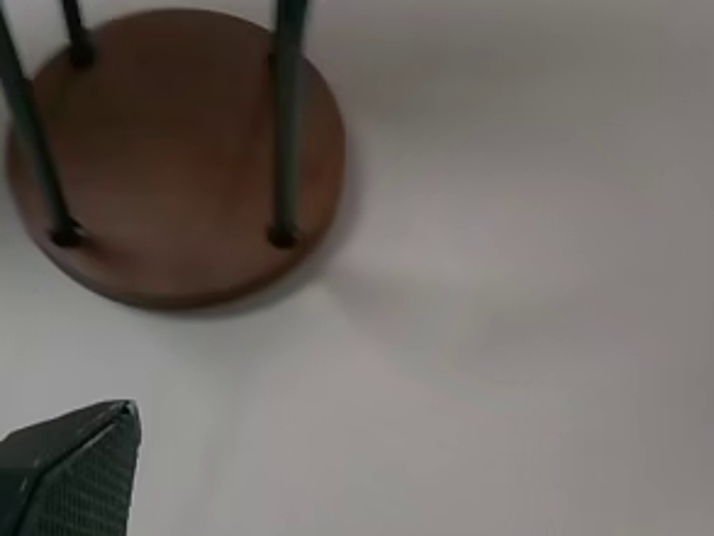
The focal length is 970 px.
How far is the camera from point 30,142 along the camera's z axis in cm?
24.2

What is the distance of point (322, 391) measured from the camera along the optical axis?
27.5 centimetres

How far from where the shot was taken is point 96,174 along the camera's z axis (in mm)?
288

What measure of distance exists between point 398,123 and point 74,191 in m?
0.105

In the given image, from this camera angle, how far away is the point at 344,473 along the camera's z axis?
266 mm

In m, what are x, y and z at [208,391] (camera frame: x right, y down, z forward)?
(-0.042, 0.035, 0.272)

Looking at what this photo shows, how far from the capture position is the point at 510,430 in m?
0.276

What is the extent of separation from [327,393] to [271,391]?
1.6 cm

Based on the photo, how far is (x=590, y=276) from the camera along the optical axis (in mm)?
301

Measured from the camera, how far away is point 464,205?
0.306 meters

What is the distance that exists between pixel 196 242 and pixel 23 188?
54 millimetres

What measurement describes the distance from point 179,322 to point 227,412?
3.1cm

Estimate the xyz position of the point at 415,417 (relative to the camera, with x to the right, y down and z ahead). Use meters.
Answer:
(0.017, 0.043, 0.275)

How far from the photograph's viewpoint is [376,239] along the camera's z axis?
0.298 meters

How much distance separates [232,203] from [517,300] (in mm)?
91

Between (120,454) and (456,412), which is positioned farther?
(456,412)

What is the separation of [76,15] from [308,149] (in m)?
0.078

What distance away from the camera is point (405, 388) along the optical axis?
0.278 m

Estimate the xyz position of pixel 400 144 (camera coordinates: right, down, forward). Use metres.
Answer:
(0.014, -0.039, 0.312)
